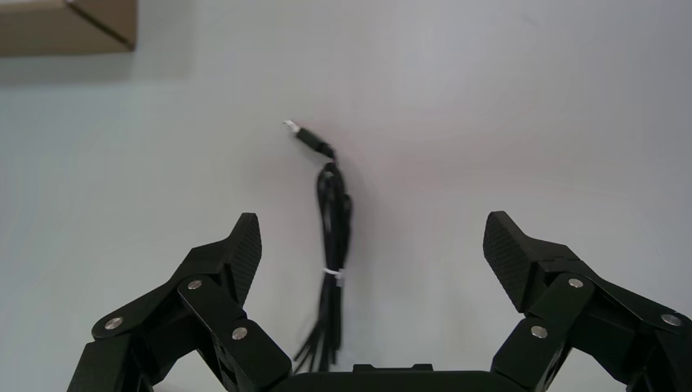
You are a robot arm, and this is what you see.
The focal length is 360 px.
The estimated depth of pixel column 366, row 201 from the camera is 24 centimeters.
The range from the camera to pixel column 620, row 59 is 22 centimeters.
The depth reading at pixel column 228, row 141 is 25 centimeters.
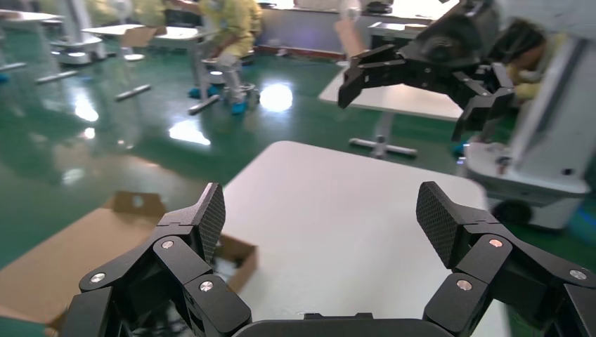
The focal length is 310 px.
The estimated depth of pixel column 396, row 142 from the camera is 259 centimeters.
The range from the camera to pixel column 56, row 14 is 326 centimeters.
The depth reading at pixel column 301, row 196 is 72 centimeters.
